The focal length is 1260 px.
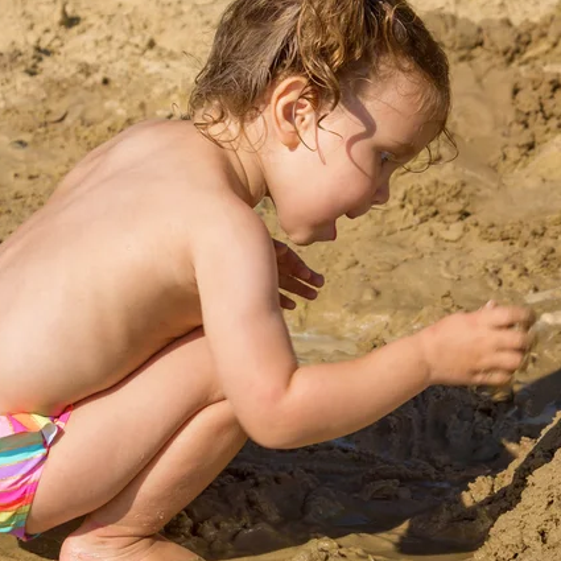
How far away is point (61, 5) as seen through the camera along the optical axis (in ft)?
18.2

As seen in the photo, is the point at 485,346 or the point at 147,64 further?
the point at 147,64

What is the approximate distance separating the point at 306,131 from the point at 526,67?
2.89m

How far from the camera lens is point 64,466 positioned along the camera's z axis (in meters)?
2.49

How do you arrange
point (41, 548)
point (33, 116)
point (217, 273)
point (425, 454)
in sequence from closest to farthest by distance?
point (217, 273) < point (41, 548) < point (425, 454) < point (33, 116)

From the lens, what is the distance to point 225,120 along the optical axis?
257 cm

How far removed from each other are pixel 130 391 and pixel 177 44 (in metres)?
3.20

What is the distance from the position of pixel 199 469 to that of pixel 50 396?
34 cm

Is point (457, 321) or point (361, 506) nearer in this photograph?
point (457, 321)

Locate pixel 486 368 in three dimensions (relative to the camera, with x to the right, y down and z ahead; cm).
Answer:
(38, 16, 232)

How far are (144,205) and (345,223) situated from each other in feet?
6.97

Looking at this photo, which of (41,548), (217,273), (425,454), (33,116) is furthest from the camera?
(33,116)

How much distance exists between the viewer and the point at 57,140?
5.00m

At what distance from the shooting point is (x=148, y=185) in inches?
96.9

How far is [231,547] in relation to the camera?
2.79m

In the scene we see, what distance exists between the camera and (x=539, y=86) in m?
4.97

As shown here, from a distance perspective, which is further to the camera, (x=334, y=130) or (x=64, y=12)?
(x=64, y=12)

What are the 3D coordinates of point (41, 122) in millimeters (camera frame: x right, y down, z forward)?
(-970, -643, 5095)

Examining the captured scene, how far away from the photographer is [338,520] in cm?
293

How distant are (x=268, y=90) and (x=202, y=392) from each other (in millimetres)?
616

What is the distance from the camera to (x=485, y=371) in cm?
232

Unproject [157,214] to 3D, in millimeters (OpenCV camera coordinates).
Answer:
(-234, -126, 2396)

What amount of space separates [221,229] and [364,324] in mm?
1656
